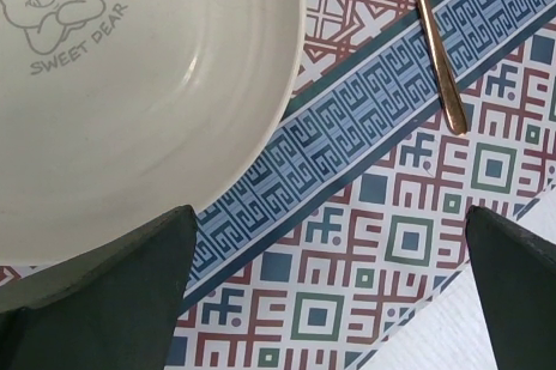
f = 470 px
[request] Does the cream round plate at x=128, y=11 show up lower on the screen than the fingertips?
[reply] nope
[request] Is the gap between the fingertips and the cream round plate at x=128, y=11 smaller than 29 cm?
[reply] yep
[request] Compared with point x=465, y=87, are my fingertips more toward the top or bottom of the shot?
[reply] bottom
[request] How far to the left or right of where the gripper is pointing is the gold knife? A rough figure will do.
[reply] 6 cm to the right
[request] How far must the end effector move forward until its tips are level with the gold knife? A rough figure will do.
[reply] 10 cm
